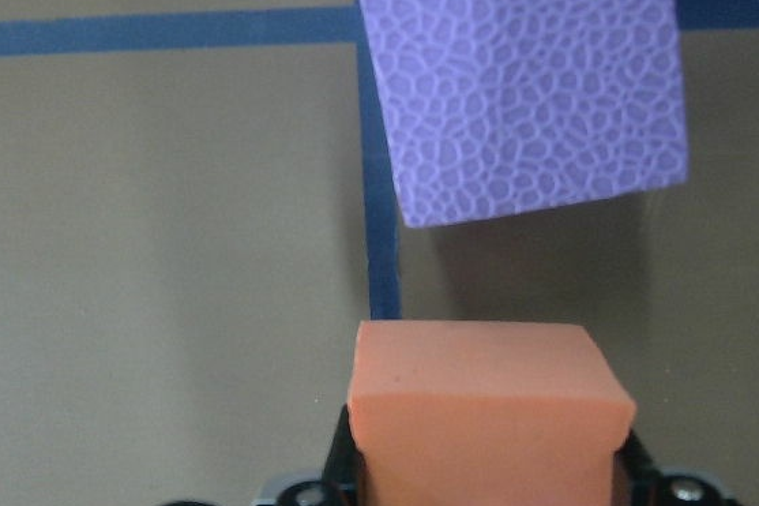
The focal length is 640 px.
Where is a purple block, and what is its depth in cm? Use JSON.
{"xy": [528, 70], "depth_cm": 12.2}
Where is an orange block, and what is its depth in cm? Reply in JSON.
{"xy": [488, 426], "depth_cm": 13.0}
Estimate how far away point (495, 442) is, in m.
0.13
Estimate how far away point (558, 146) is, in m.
0.13
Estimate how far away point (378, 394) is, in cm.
12.9
